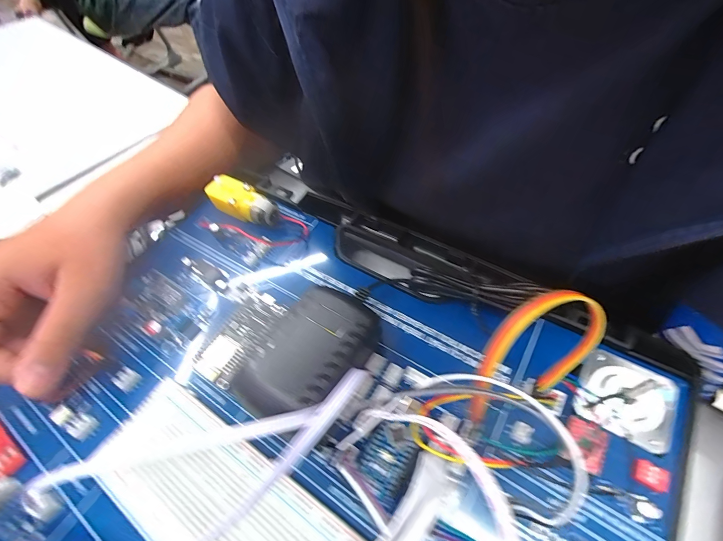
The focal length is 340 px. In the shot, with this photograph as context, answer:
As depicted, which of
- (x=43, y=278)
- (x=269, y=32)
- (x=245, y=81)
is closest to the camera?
(x=43, y=278)

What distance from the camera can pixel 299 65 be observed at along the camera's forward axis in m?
0.183

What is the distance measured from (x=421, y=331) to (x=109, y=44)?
1.928m

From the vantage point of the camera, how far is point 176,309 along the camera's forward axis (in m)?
0.233

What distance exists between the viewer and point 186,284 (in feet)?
0.820

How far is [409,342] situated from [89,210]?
22.2cm

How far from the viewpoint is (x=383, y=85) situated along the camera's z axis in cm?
19.0

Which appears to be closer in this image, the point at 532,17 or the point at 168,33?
the point at 532,17

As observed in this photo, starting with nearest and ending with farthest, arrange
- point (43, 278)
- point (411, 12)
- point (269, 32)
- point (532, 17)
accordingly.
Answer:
1. point (532, 17)
2. point (411, 12)
3. point (43, 278)
4. point (269, 32)

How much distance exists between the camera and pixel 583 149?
17.4cm

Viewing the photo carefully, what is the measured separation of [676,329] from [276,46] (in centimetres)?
29.6

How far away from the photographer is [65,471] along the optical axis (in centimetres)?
15.5

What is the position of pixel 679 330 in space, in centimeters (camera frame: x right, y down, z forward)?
(17.3, 3.3, 18.5)

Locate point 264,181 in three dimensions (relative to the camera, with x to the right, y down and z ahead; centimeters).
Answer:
(-8.6, -7.9, 30.1)

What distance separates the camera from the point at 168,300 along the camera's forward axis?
0.235 m

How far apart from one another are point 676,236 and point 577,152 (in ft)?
0.199

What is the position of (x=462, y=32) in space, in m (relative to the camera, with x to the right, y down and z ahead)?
(0.049, -0.115, 0.165)

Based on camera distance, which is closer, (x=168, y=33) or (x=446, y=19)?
(x=446, y=19)

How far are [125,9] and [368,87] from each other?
139.1 cm

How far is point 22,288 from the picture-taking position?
18.6 centimetres

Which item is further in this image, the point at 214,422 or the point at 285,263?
the point at 285,263

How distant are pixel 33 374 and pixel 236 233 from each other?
141mm

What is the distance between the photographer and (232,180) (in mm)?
274
